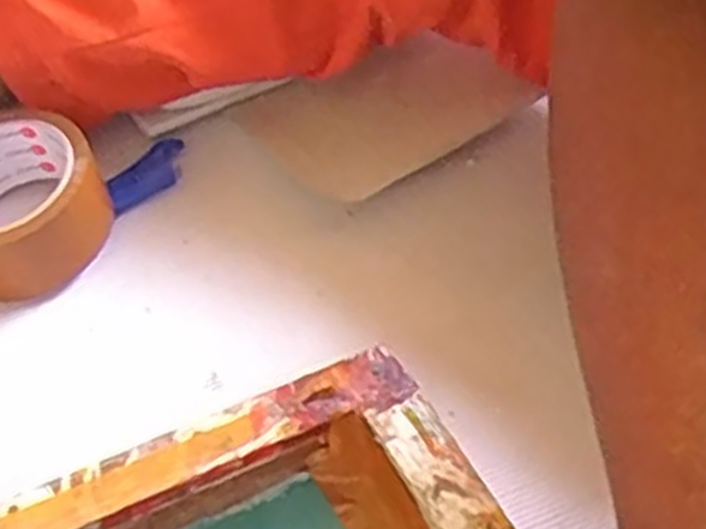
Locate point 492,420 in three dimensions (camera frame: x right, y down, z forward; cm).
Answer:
(6.5, 7.3, 47.3)

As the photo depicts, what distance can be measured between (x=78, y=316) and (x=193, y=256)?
71 mm

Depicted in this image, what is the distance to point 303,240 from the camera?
0.538 metres

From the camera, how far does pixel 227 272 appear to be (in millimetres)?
522

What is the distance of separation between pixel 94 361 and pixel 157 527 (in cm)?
9.9

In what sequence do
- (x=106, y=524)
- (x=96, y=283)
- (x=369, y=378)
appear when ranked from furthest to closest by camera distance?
(x=96, y=283) > (x=369, y=378) > (x=106, y=524)

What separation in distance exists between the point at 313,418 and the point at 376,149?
0.647 feet

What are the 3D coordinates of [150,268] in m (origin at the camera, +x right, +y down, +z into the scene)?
(-0.109, 0.002, 0.516)

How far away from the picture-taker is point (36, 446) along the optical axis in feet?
1.557

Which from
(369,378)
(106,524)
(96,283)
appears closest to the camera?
(106,524)

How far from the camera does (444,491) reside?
0.411 meters

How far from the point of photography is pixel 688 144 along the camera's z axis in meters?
0.323

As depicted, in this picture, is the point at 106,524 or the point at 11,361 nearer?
the point at 106,524

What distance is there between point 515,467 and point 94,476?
0.189 m

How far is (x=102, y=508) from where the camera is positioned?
0.401 m

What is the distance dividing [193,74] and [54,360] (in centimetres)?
17.1

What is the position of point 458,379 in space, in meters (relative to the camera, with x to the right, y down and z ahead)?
(0.050, 0.055, 0.487)

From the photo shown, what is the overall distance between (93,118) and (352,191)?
15.7cm

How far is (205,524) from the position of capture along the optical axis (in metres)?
0.436

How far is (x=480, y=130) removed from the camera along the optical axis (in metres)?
0.567

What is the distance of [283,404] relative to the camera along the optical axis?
17.10 inches

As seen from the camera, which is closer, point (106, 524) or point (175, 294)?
point (106, 524)

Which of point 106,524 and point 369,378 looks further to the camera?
point 369,378
